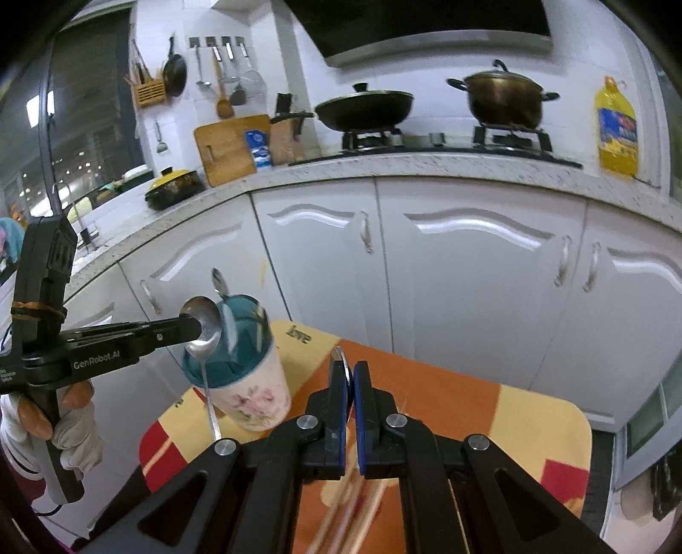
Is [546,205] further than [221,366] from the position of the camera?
Yes

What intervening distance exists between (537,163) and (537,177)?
0.086 feet

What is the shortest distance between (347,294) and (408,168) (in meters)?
0.430

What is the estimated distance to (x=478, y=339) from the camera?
1.970 ft

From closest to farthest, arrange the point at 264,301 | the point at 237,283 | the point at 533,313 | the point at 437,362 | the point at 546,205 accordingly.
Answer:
the point at 546,205, the point at 533,313, the point at 437,362, the point at 237,283, the point at 264,301

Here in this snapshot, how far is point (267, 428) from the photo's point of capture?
307mm

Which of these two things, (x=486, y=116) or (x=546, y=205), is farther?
(x=486, y=116)

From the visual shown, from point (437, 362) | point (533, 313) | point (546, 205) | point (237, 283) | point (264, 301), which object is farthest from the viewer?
point (264, 301)

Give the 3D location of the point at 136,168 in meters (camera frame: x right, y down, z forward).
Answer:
(-0.935, -0.607, 0.792)

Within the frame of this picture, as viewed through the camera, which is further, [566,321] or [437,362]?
[437,362]

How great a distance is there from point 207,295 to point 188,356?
0.515 meters

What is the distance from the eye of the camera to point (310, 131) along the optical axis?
1.053 m

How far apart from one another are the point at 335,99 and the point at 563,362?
92.4cm

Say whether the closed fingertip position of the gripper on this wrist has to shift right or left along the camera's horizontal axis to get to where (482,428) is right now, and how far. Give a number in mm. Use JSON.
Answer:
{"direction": "right", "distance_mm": 165}

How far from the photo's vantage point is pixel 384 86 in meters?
0.801

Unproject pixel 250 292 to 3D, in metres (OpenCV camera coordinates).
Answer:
(-0.322, -0.035, 0.871)

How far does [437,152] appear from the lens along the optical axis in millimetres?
416

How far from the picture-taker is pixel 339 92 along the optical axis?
0.907 meters

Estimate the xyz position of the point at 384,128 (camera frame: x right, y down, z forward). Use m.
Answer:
(0.129, -0.546, 0.683)

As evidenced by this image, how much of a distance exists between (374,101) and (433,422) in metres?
0.757

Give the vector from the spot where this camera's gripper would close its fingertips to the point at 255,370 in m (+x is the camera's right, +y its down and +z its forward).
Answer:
(-0.091, 0.034, 0.124)

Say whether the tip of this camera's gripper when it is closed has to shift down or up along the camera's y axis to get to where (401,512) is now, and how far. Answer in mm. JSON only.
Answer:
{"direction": "down", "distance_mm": 176}

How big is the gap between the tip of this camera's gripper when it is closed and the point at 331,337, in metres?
0.315

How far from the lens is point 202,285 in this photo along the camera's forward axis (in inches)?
27.79

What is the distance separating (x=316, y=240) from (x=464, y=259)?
0.405 meters

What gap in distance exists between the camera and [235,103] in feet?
2.777

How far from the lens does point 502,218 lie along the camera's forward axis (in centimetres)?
41.5
